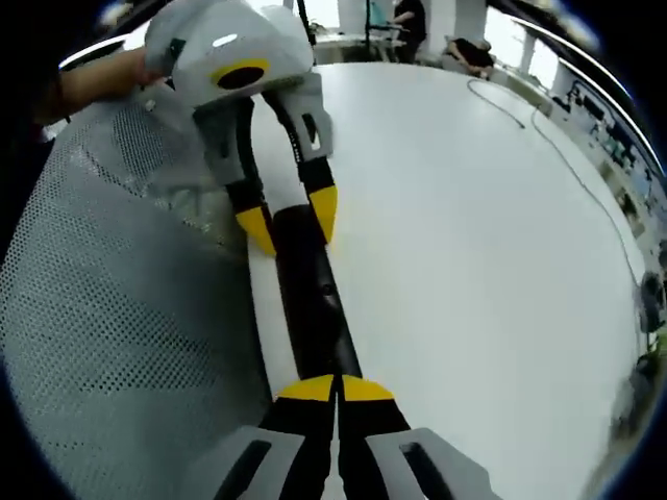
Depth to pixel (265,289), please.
The camera sees pixel (265,289) at a depth of 17.1 cm.
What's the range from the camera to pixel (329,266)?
The camera sees pixel (329,266) at a depth of 16.6 cm.
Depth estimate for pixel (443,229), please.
Judging by eye, pixel (443,229) is 18.7 cm from the camera.
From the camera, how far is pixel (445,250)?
Pixel (445,250) is at a depth of 17.8 cm.
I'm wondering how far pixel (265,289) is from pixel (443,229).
The direct distance between pixel (443,229) and pixel (265,289) works out to 16.7 cm.
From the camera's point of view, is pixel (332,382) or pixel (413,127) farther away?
Comparing pixel (413,127) with pixel (332,382), the object at greater depth is pixel (413,127).
